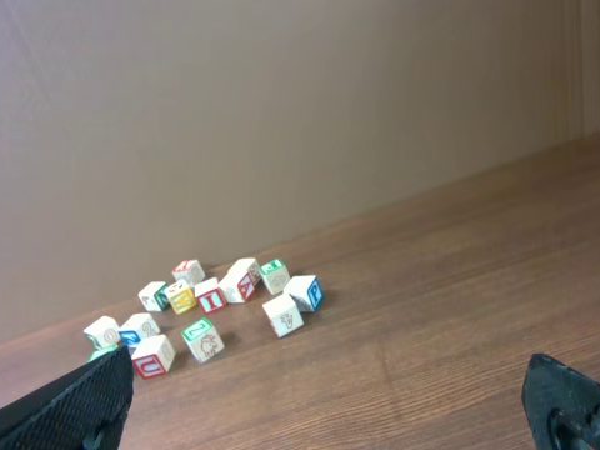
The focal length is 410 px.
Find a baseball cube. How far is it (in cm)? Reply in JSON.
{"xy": [200, 335], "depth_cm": 42.9}
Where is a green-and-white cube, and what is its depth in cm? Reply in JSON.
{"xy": [275, 275], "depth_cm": 50.4}
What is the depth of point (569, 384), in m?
0.078
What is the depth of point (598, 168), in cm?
55.7
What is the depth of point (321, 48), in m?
0.556
